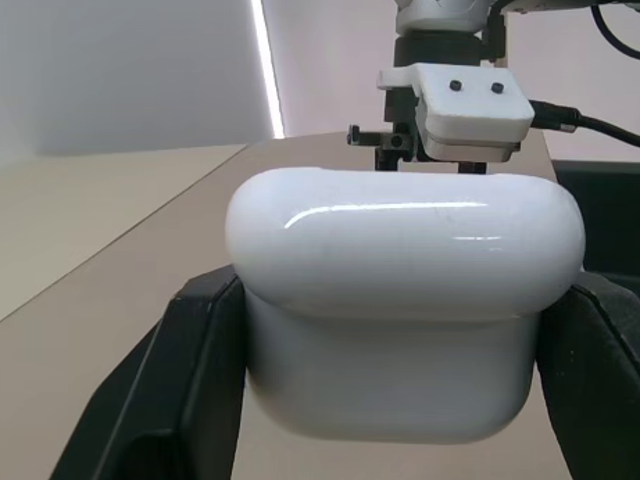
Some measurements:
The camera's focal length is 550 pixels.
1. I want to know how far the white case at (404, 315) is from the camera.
3.1 inches
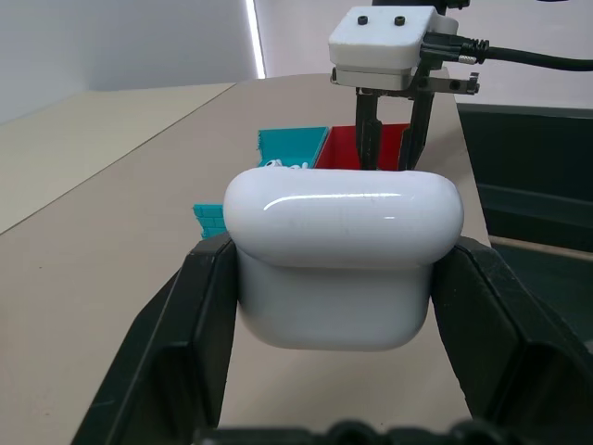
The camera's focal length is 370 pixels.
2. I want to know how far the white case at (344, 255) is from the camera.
2.9 inches
